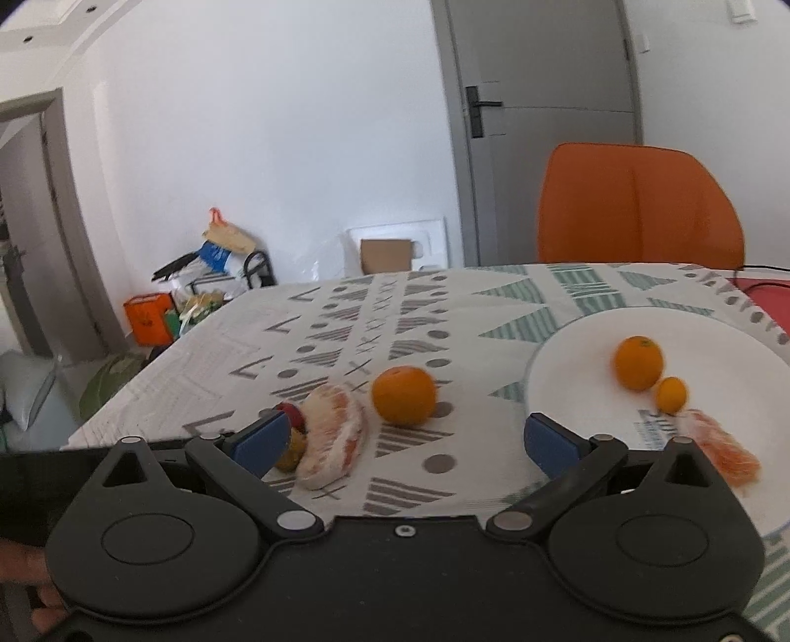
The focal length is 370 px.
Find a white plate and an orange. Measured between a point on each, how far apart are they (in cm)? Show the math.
White plate: at (697, 346), depth ≈ 20.9 cm
Orange: at (404, 391), depth ≈ 22.4 cm
Difference in the image plane ≈ 21.8 cm
Depth difference = 22.4 - 20.9 = 1.5 cm
Distance = √(difference in the image plane² + depth difference²) = √(21.8² + 1.5²) = 21.9 cm
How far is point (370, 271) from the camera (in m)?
1.717
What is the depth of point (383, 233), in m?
1.666
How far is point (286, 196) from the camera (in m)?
1.660
